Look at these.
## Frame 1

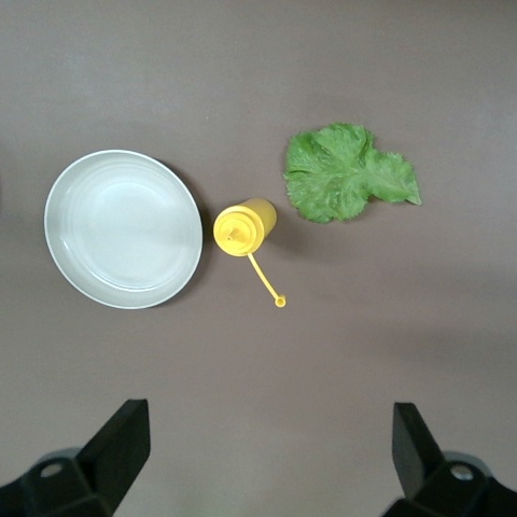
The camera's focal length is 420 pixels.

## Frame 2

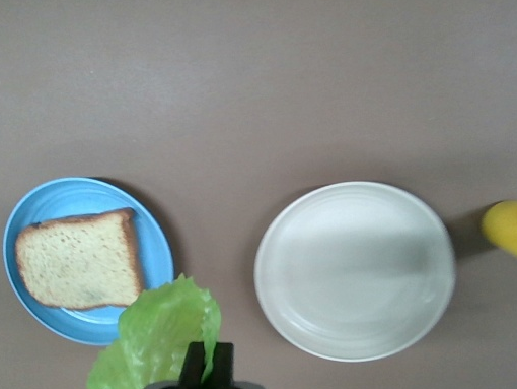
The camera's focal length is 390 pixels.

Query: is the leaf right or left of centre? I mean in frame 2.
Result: left
